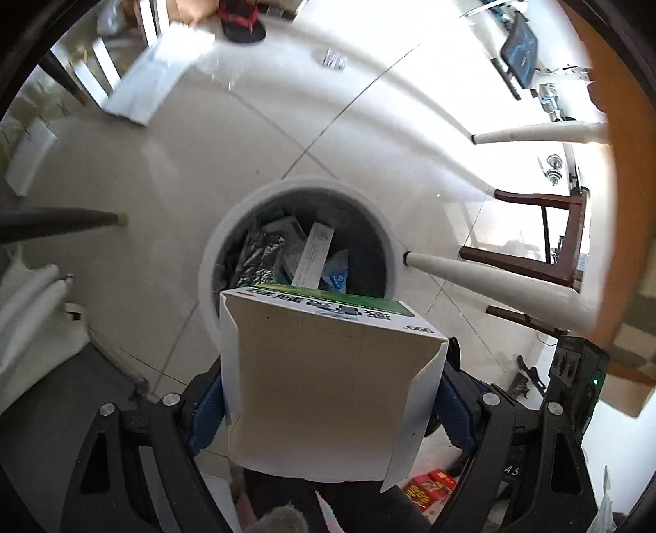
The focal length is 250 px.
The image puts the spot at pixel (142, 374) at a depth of 17 inches.
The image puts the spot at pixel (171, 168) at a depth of 15 inches.
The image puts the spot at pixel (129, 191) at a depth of 14 inches.
